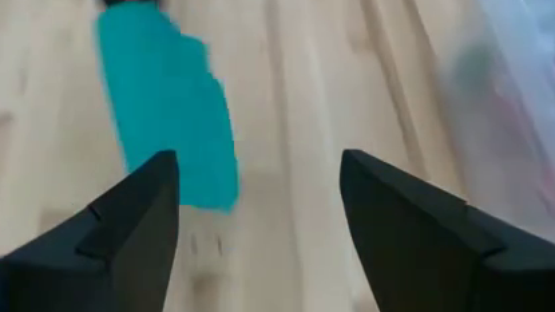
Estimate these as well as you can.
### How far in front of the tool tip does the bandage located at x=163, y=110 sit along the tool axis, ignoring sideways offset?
134 mm

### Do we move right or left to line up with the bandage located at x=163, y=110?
left

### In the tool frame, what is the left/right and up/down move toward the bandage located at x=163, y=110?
left 43 mm / down 36 mm

